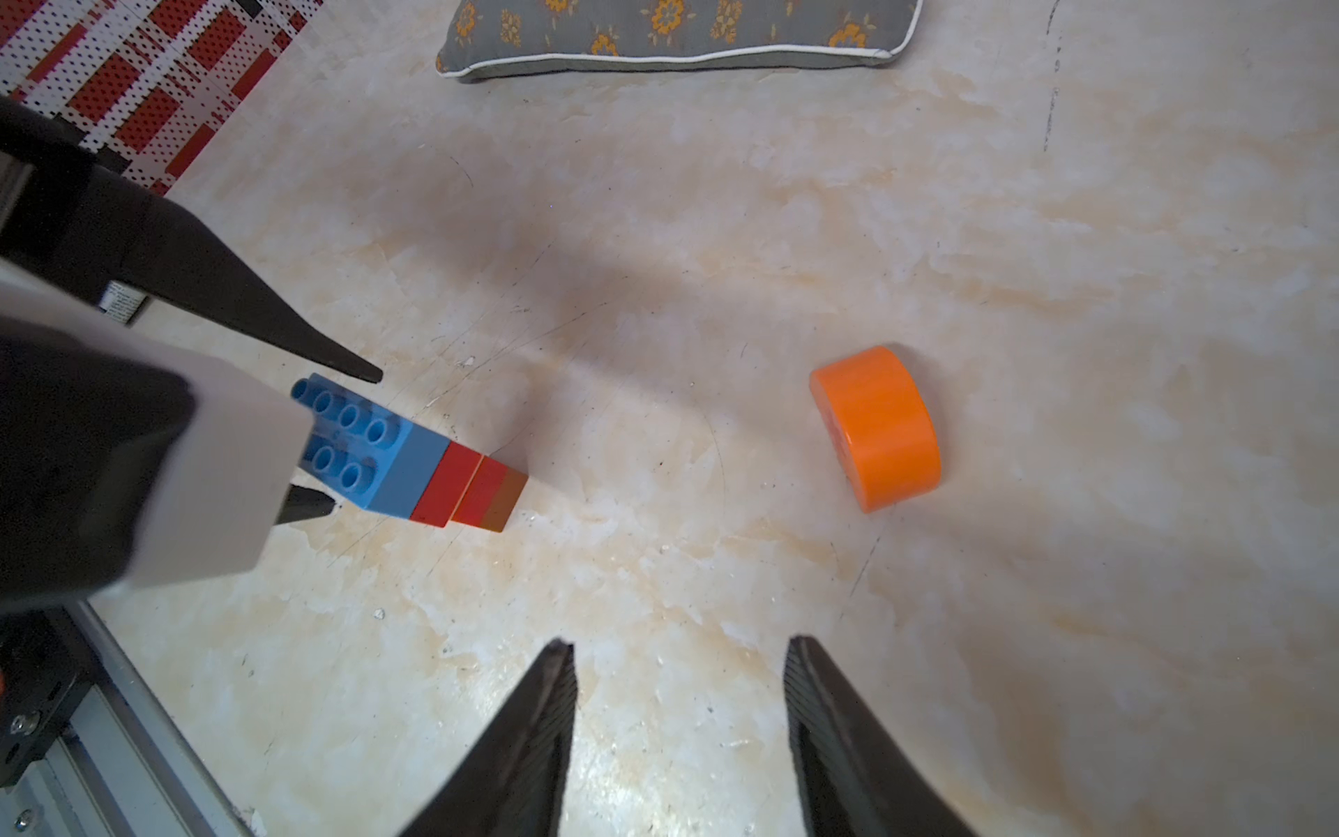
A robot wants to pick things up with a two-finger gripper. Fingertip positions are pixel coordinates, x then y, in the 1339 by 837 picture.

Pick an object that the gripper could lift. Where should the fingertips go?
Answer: [[810, 453], [932, 409]]

